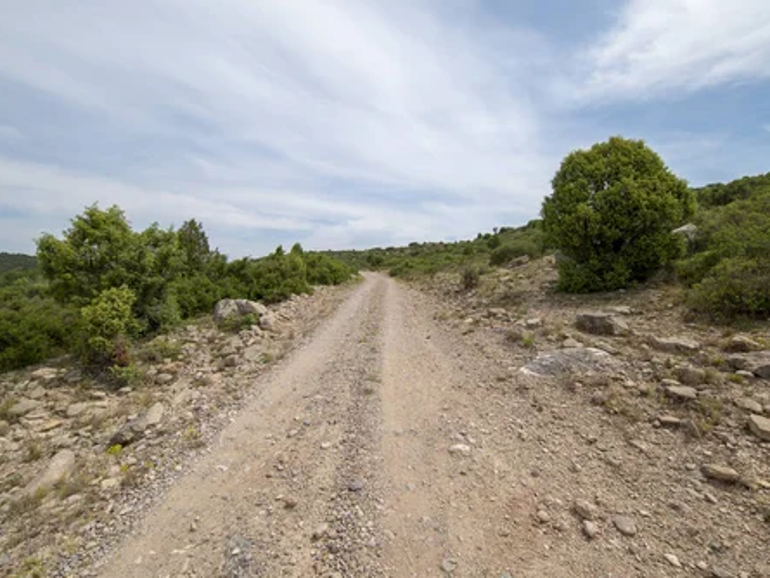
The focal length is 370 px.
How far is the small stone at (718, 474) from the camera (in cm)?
376.2
